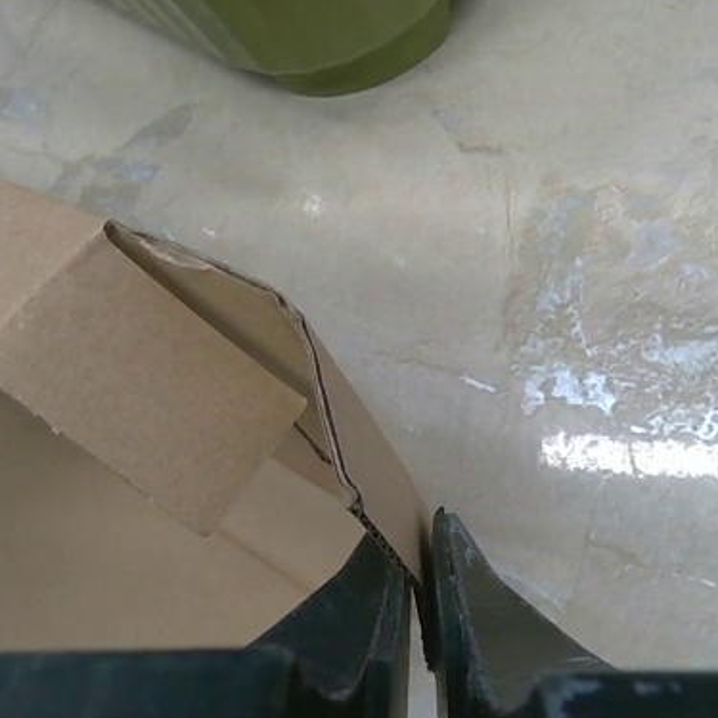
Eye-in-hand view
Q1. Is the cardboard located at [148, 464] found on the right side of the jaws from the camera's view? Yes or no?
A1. No

